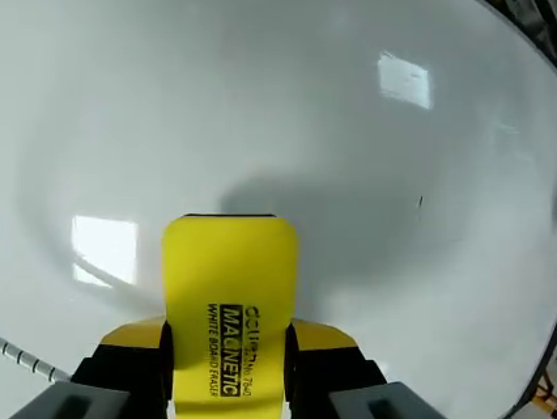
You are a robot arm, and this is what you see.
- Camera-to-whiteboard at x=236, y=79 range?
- The whiteboard at x=236, y=79 sits about 14.7 cm away.
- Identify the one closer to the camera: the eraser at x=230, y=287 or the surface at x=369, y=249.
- The nearer one is the eraser at x=230, y=287.
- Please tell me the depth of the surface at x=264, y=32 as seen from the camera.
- I'd say 14.8 cm.
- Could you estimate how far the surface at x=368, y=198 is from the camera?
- Depth: 16.5 cm.
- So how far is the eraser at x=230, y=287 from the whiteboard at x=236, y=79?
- 11.8 cm
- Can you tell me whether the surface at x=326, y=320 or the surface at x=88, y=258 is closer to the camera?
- The nearer one is the surface at x=88, y=258.
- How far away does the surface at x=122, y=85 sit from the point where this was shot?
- It's roughly 13.6 cm from the lens.
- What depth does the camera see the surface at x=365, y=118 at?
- I'd say 16.2 cm.
